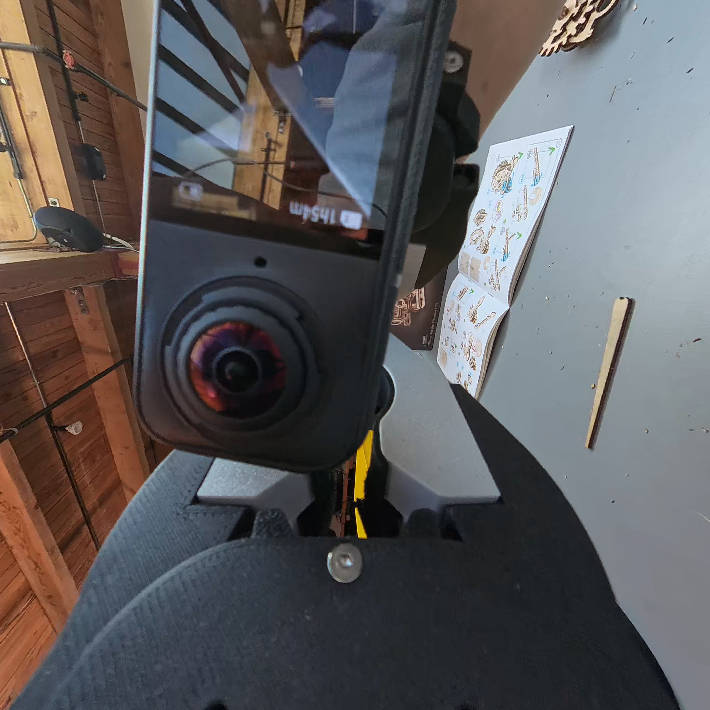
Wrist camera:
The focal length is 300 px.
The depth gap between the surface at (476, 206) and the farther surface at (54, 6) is 2.17 metres.
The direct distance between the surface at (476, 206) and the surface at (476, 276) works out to 0.09 metres.
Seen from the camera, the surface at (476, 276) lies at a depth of 0.37 metres.
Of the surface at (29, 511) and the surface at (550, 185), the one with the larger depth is the surface at (29, 511).
